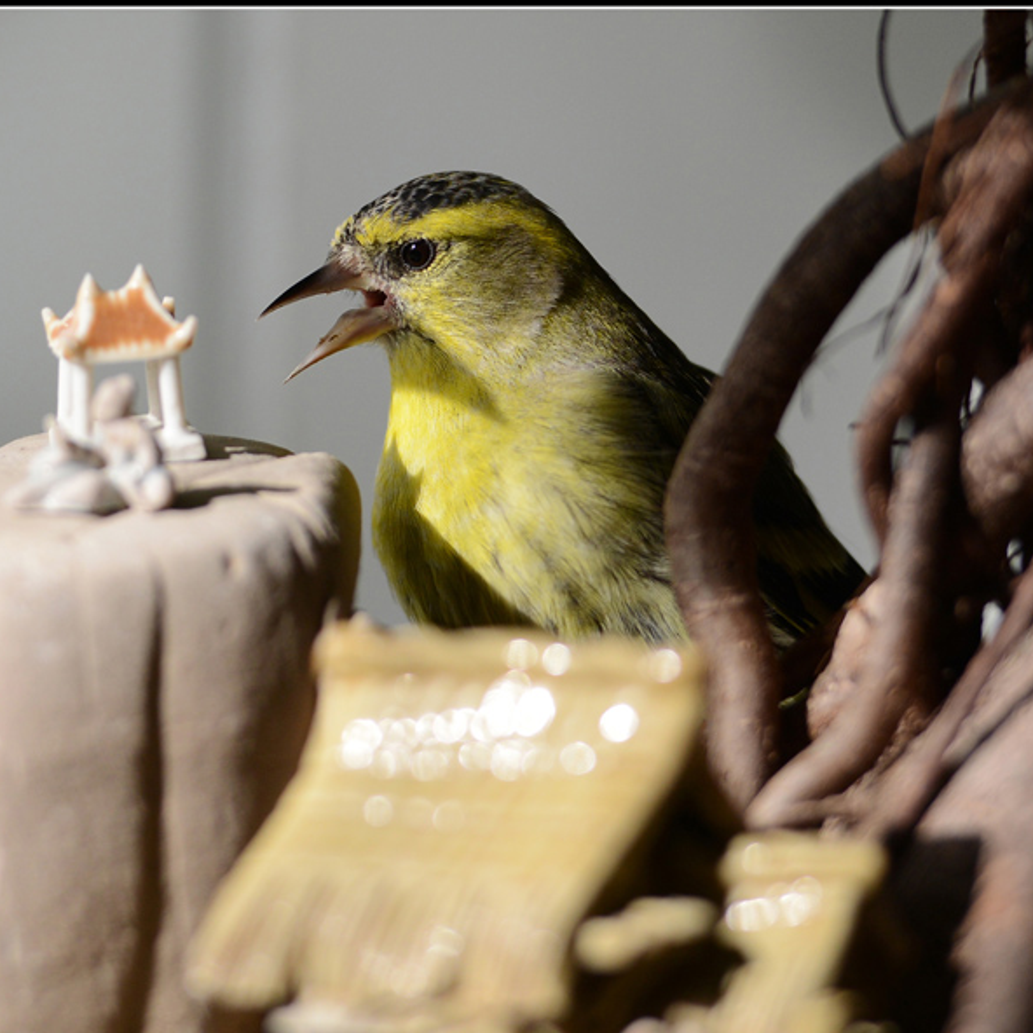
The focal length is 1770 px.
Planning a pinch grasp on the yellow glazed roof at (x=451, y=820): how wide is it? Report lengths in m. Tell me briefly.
That'd be about 0.046 m.

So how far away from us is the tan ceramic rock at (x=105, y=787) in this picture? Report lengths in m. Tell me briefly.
Roughly 0.215 m.

